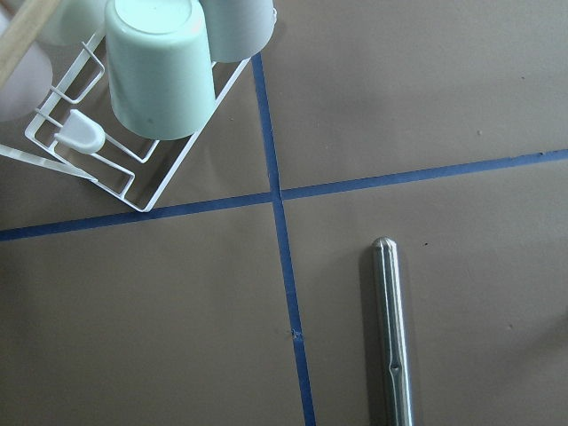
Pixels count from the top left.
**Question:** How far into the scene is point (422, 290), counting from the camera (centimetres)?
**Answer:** Roughly 39.5 centimetres from the viewpoint.

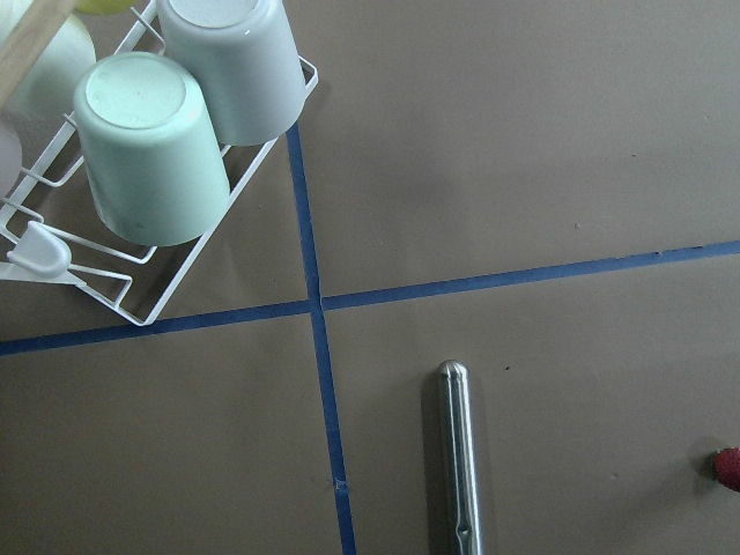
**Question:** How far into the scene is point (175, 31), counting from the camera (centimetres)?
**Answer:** Roughly 24.8 centimetres from the viewpoint.

